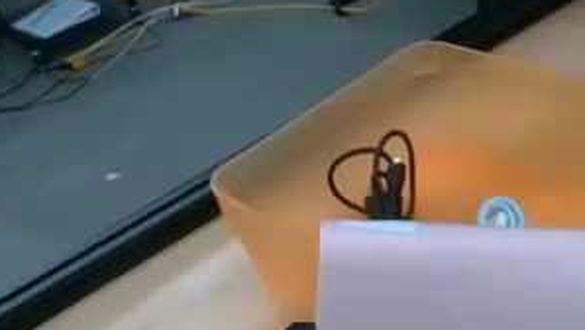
When you look at this photo, can you tell me which of the two, the point at (8, 128) or the orange bin at (564, 177), is positioned farther away from the camera that took it? Use a full sentence. -> For the point at (8, 128) versus the orange bin at (564, 177), the deeper object is the point at (8, 128).
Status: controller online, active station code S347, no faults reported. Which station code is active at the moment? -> The active station code is S347.
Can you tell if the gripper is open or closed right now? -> No, the gripper's jaws can't be seen clearly enough here to tell whether it is open or closed.
What's the distance to the point at (487, 99) from the camera position? Use a full sentence. -> Relative to the camera, the point at (487, 99) sits at a depth of 0.393 m.
What is the distance between the camera and the point at (576, 220)? Use a full sentence. -> The depth of the point at (576, 220) is 0.341 m.
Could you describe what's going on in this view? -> An orange, see-through bin sits on a pale surface, with a looped black cable and a round light-blue item visible by it. A plain pale lavender or grey object fills the lower right of the view. Behind a dark edge there is a grey area with yellow, white and black cables running across it.
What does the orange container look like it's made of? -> Translucent plastic
Let me know the depth of the point at (2, 118). Use a full sentence. -> The point at (2, 118) appears at a camera distance of 2.640 m.
